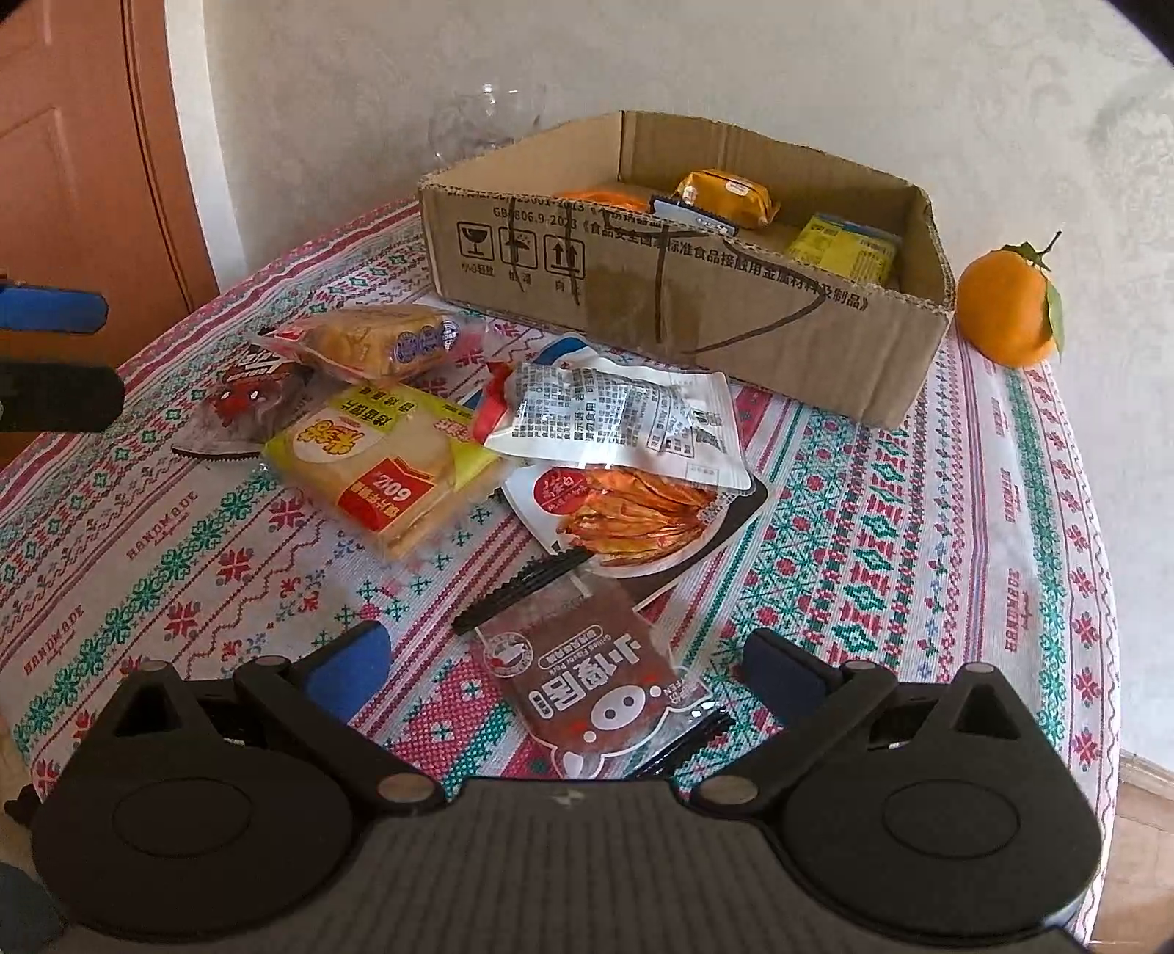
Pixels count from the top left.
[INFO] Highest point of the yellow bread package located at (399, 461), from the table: 3 centimetres
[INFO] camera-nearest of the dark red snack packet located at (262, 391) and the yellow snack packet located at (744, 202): the dark red snack packet
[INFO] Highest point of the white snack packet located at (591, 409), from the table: 4 centimetres
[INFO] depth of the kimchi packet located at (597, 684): 14 centimetres
